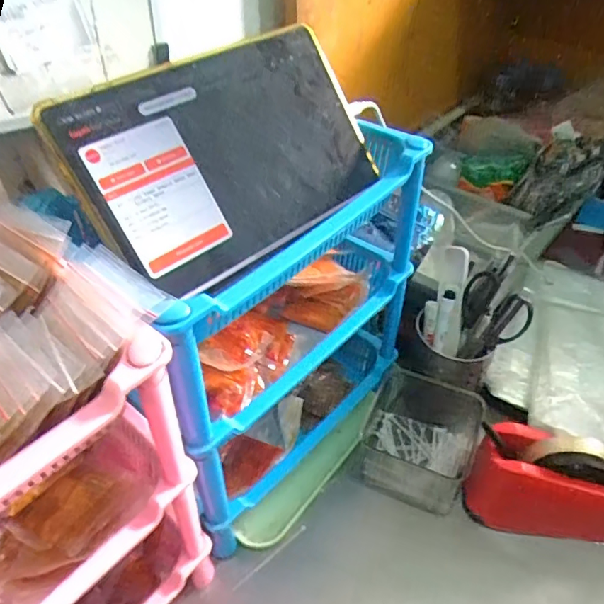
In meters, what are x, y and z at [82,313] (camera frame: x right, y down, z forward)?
(-0.129, 0.007, 0.302)

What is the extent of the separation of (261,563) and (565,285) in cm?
56.9

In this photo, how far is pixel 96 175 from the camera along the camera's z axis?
0.351 metres

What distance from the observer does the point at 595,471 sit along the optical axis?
0.503 metres

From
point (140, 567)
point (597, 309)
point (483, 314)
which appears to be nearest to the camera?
point (140, 567)

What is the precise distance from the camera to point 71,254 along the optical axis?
13.12 inches

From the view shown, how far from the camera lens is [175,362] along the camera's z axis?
334 mm

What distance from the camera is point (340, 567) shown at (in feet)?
1.738

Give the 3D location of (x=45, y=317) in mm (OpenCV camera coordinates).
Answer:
(-151, 9, 304)

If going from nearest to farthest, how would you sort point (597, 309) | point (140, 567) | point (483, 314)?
1. point (140, 567)
2. point (483, 314)
3. point (597, 309)

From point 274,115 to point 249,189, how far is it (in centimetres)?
7.0

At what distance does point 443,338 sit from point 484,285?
78 millimetres

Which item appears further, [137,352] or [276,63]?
[276,63]

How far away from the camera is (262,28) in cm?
58.7

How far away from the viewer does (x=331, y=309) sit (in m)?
0.569

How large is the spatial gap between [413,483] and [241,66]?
46.3 cm

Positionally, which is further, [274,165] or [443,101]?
[443,101]

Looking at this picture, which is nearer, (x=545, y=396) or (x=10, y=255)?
(x=10, y=255)

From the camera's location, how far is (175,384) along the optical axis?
34.8cm

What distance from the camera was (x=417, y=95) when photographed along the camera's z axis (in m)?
1.080

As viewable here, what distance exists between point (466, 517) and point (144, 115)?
505 mm

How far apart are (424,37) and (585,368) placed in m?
0.563

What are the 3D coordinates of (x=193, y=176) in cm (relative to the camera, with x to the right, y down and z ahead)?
(-8.2, -9.5, 39.0)
